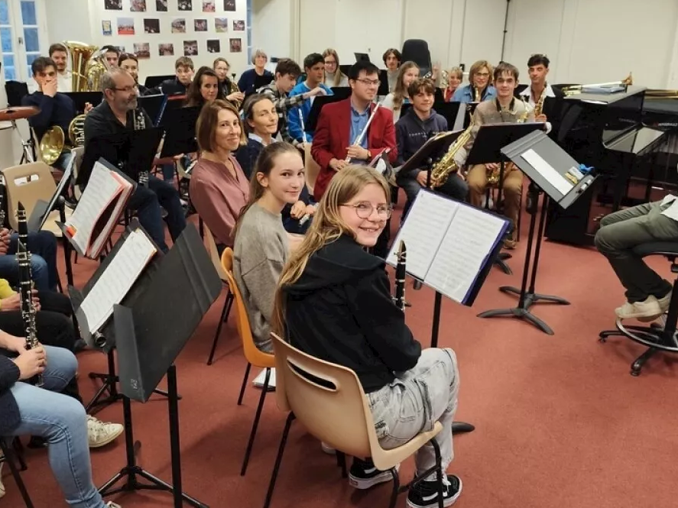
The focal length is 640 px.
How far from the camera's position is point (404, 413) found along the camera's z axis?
82.2 inches

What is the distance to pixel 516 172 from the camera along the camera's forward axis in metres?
5.68

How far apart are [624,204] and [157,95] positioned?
16.2 feet

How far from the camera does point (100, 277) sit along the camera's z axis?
2067 millimetres

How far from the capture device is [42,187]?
158 inches

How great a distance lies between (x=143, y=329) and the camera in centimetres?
177

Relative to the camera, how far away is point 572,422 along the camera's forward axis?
3.16 meters

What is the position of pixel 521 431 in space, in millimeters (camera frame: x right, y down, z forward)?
(871, 850, 3079)

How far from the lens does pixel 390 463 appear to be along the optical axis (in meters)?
1.99

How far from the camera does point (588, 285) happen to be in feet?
16.0

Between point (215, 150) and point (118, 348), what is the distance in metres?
2.14

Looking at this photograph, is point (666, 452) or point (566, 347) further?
point (566, 347)

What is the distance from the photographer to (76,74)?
287 inches

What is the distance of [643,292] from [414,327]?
137 centimetres

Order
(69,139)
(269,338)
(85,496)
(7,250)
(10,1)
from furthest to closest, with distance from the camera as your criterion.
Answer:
(10,1), (69,139), (7,250), (269,338), (85,496)

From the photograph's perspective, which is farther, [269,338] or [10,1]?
[10,1]

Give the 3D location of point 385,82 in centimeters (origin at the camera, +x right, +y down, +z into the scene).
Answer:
(63, -234, 871)

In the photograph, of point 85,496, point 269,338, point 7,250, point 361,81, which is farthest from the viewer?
point 361,81

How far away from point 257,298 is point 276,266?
16 centimetres

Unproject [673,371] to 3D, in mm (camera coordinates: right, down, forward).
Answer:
(1884, 663, 3647)

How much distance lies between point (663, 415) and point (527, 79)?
853 centimetres

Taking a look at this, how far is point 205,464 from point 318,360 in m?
1.20

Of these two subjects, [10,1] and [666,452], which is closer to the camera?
[666,452]
